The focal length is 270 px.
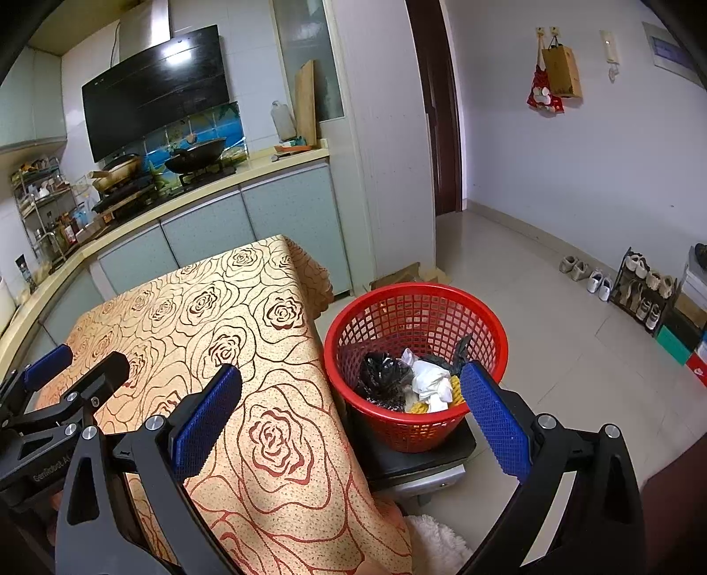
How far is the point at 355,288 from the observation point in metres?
1.399

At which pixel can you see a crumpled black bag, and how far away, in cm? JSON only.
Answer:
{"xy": [382, 376], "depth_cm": 27.7}

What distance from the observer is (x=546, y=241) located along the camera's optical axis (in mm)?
1574

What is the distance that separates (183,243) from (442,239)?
1633mm

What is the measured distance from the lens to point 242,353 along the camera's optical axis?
30.4 cm

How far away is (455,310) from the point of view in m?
0.350

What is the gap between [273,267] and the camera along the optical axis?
1.518 ft

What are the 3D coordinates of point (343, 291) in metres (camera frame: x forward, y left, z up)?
(1.434, 0.039, -0.006)

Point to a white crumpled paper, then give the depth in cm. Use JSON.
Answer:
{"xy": [430, 380], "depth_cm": 27.2}

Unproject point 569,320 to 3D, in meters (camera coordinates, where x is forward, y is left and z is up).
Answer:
(1.036, -1.097, -0.150)

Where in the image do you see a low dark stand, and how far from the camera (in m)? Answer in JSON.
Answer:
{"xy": [423, 456], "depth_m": 0.339}

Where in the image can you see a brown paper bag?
[561, 70]

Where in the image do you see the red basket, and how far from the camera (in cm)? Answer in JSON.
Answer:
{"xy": [415, 300], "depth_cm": 37.7}

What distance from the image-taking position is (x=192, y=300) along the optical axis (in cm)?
42.2

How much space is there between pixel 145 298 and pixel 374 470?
1.831ft

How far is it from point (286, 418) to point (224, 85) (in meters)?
1.542

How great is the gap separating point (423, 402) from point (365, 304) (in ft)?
0.483

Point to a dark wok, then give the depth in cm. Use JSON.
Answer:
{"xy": [199, 155], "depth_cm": 94.7}

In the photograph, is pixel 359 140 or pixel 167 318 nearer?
pixel 167 318

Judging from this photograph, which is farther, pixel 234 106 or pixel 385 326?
pixel 234 106

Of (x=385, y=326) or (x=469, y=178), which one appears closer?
(x=385, y=326)

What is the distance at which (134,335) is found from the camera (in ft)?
1.201

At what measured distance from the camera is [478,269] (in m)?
1.503
